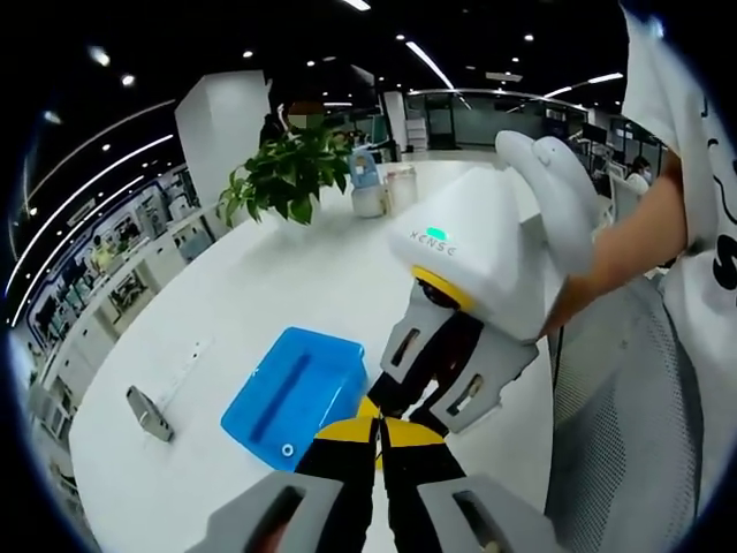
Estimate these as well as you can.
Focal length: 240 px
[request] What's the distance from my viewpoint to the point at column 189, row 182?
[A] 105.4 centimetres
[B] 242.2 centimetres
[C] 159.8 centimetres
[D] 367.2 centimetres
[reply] [B] 242.2 centimetres
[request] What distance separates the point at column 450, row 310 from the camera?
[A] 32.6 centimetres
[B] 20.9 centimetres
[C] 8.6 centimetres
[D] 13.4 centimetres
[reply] [D] 13.4 centimetres
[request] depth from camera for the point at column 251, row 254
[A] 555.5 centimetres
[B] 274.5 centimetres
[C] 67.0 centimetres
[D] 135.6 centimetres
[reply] [C] 67.0 centimetres
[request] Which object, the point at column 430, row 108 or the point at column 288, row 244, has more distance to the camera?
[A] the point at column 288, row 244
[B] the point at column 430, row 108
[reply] [B] the point at column 430, row 108
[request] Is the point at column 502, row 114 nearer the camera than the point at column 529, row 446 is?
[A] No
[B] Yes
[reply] [A] No
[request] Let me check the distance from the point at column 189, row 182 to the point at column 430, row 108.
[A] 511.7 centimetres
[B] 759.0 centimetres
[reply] [A] 511.7 centimetres
